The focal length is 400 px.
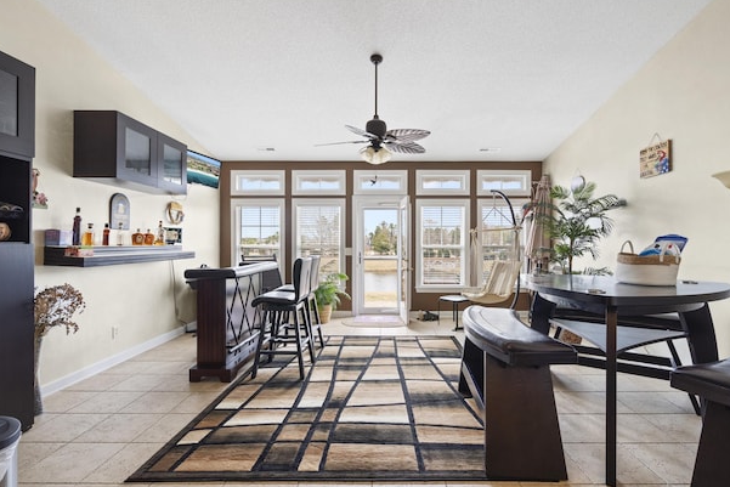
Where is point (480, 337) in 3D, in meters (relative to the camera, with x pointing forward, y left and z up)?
(2.17, -0.62, -0.50)

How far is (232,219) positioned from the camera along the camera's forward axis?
6.38 metres

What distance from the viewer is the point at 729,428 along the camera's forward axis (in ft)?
4.96

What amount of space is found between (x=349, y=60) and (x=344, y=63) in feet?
0.24

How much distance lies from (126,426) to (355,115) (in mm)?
3760

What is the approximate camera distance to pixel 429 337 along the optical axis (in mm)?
4893

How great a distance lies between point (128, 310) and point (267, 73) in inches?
108

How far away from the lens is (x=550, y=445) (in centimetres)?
206

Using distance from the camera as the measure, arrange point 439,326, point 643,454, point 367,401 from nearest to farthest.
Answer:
point 643,454, point 367,401, point 439,326

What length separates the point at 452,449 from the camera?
2.30m

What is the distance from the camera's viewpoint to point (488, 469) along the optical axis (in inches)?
81.5

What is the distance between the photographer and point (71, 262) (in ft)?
10.3

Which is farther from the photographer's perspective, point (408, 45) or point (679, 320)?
point (408, 45)

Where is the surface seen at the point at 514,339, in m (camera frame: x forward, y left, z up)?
(2.01, -0.74, -0.48)

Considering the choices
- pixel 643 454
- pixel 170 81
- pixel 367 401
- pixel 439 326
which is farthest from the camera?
pixel 439 326

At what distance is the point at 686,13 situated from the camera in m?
3.09

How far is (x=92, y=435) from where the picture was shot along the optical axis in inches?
98.7

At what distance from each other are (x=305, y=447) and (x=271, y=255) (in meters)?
4.30

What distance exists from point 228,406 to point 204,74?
122 inches

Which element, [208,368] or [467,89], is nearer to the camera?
[208,368]

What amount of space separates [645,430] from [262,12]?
3952 millimetres

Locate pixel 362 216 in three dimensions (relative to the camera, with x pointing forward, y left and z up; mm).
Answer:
(6370, 38, 422)

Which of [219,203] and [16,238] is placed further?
[219,203]
